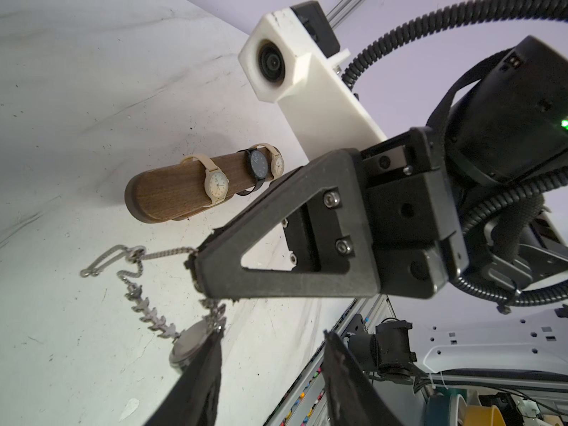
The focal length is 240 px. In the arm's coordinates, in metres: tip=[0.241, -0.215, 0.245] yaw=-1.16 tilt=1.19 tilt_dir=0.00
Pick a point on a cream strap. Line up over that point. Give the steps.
Cream strap: at (207, 162)
Spot straight below the gripper: (110, 358)
Error right in the image ≈ 0.016 m
Error up in the image ≈ 0.185 m
Image right, in the arm's axes = (cos(yaw), sin(yaw)) = (cos(-1.16), sin(-1.16)) = (0.399, -0.917)
Image up, in the arm's axes = (-sin(yaw), cos(yaw)) = (0.917, 0.399)
Move = error right × image right + error up × image up = 0.016 × (0.399, -0.917) + 0.185 × (0.917, 0.399) = (0.176, 0.059) m
Goal = tip + move = (0.241, -0.215) + (0.176, 0.059) = (0.417, -0.156) m
Distance to move = √(0.176² + 0.059²) = 0.186 m
Lined up already (within 0.02 m)? 0.186 ≥ 0.02, so no
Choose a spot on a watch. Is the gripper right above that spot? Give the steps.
Watch: at (216, 187)
Spot straight below the gripper: (110, 358)
Error right in the image ≈ 0.035 m
Error up in the image ≈ 0.163 m
Image right, in the arm's axes = (cos(yaw), sin(yaw)) = (cos(-1.16), sin(-1.16)) = (0.399, -0.917)
Image up, in the arm's axes = (-sin(yaw), cos(yaw)) = (0.917, 0.399)
Move = error right × image right + error up × image up = 0.035 × (0.399, -0.917) + 0.163 × (0.917, 0.399) = (0.163, 0.033) m
Goal = tip + move = (0.241, -0.215) + (0.163, 0.033) = (0.404, -0.182) m
Distance to move = √(0.163² + 0.033²) = 0.166 m
Lined up (within 0.02 m)? 0.166 ≥ 0.02, so no
